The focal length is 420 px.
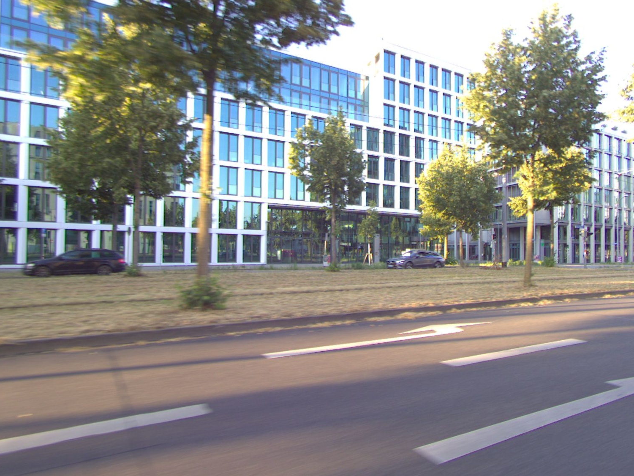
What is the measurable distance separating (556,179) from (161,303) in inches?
475

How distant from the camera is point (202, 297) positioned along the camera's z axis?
7.84 metres

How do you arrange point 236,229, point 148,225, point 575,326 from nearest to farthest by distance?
point 575,326 → point 148,225 → point 236,229

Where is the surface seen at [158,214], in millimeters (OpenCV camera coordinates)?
(-15279, -2173, 40209)

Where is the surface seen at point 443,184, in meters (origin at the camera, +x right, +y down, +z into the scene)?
(8.46, -3.43, 27.70)

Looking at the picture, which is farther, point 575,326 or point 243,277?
point 243,277

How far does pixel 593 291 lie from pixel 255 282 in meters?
10.7

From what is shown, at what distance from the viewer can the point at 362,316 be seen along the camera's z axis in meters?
8.09

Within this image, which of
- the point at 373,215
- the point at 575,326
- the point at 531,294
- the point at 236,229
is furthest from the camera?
the point at 236,229

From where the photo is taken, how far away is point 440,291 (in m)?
10.8

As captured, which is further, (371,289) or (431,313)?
(371,289)

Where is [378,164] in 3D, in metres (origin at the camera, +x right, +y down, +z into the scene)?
(7.93, -9.11, 53.78)

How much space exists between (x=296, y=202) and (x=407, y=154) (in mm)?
18205

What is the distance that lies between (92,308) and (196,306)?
2.20m

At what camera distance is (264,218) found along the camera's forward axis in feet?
150

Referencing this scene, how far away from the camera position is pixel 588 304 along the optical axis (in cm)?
1015

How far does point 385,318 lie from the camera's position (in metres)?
8.11

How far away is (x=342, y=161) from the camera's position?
21228 mm

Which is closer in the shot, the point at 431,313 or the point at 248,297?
the point at 431,313

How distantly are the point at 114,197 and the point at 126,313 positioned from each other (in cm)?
2013

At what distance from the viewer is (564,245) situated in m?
75.2

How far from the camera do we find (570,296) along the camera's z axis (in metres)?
11.4

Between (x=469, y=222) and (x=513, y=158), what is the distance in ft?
58.3
